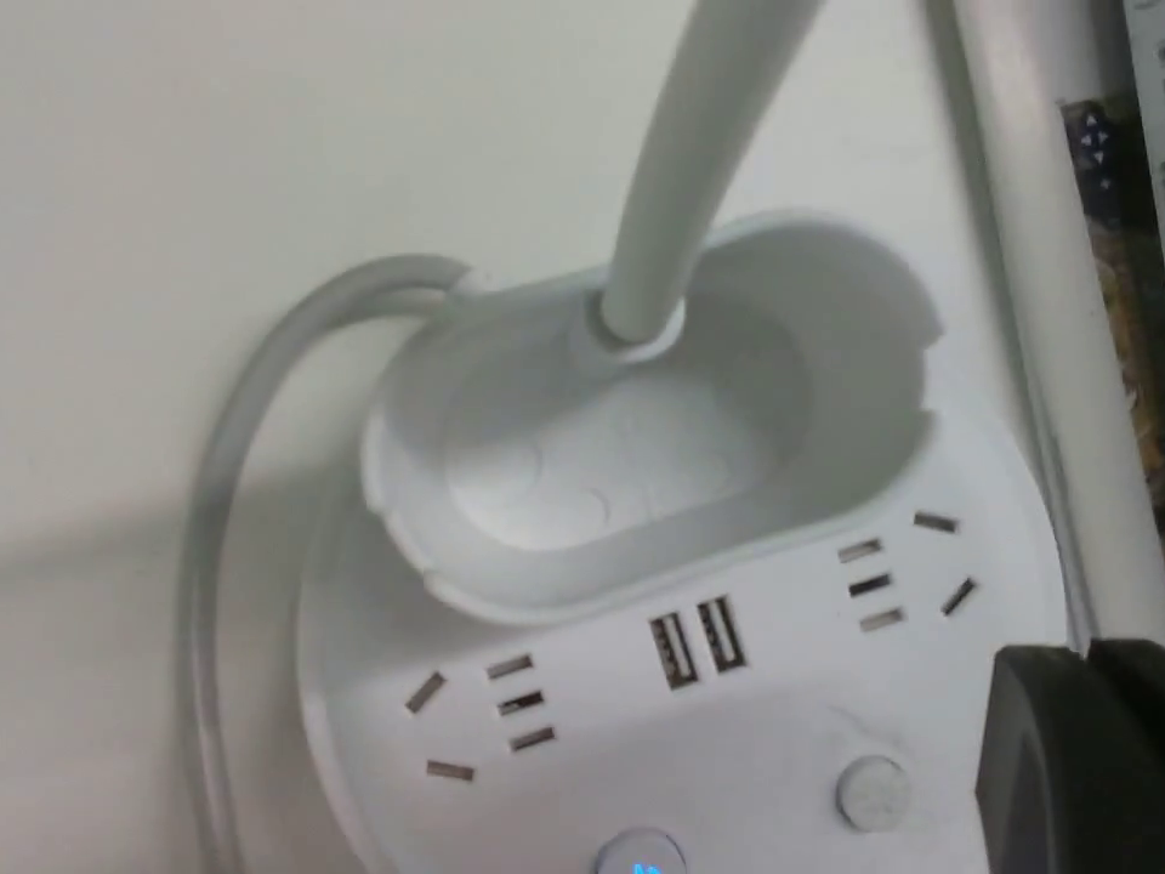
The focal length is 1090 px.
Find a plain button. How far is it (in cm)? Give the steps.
Position in the image: (871, 789)
Edges: (836, 793), (910, 793)
Apparent span = 910 - 836 = 74 px
Actual span ~ 1.3 cm
Depth = focal length * actual span / apparent span = 1090 * 1.3 / 74 = 19.1 cm
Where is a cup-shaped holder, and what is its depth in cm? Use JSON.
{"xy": [634, 426], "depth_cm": 18.6}
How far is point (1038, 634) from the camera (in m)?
0.196
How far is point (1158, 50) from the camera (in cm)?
19.7
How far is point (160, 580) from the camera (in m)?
0.200
